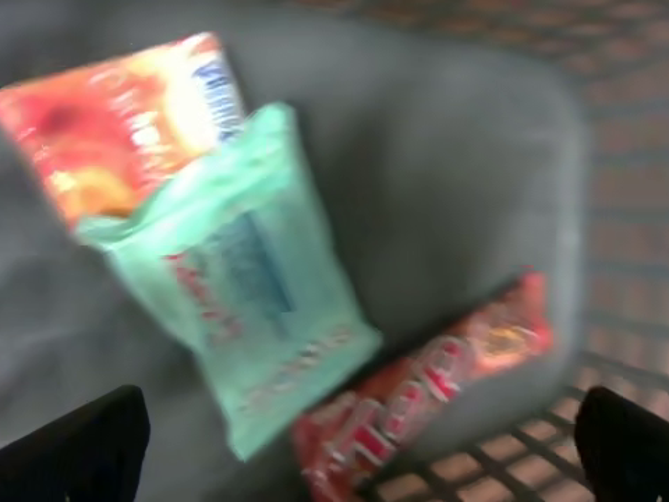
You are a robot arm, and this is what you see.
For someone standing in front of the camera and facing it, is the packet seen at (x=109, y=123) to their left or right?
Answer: right
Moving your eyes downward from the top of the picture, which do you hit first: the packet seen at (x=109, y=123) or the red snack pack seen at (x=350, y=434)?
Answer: the packet
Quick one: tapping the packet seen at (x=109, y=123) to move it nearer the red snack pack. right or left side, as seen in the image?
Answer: left
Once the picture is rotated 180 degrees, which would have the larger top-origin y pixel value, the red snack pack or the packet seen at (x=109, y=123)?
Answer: the packet
